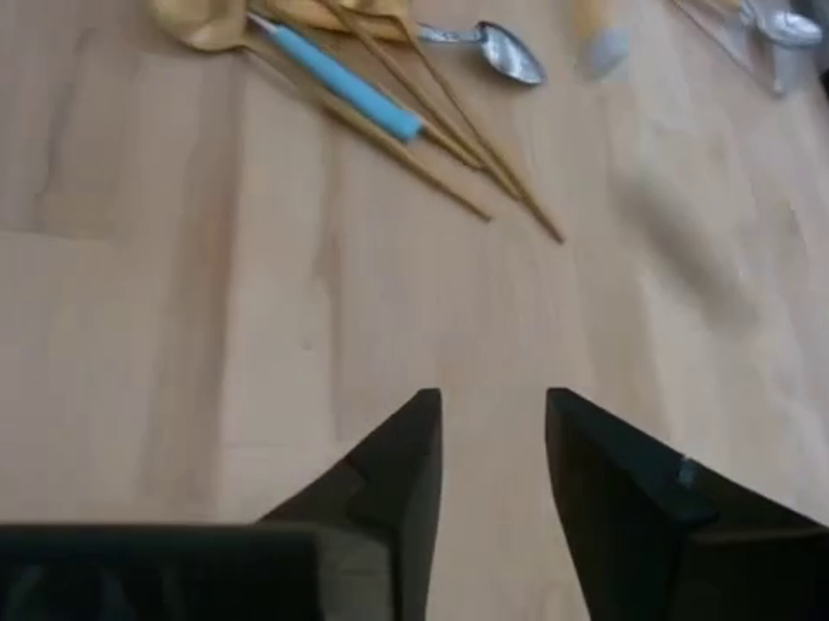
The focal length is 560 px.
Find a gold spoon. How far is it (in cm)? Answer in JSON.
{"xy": [211, 35], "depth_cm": 27.1}
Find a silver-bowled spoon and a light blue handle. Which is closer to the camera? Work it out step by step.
Silver-bowled spoon: pixel (506, 52), depth ≈ 34.4 cm
Light blue handle: pixel (398, 119), depth ≈ 29.2 cm
Depths: 29.2 < 34.4
Closer to the camera: light blue handle
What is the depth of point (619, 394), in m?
0.30
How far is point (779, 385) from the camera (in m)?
0.36
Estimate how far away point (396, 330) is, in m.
0.26
